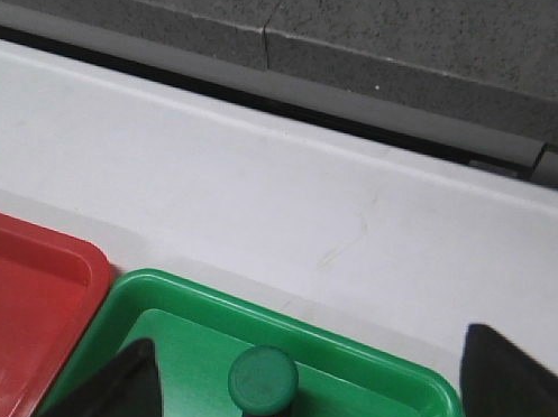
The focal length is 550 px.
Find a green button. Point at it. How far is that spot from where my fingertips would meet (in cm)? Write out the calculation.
Where the fingertips would meet: pixel (318, 373), depth ≈ 11.7 cm
Green button: pixel (264, 374), depth ≈ 30.0 cm
Ahead = object depth - fingertip depth = 30.0 - 11.7 = 18.3 cm
Right of the fingertips ≈ -2.5 cm
Down from the fingertips ≈ 5.1 cm
Straight-line distance = √(ahead² + right² + down²) = √(18.3² + (-2.5)² + 5.1²) = 19.2 cm
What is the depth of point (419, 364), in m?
0.38
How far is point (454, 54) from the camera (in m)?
0.40
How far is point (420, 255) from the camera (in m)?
0.42
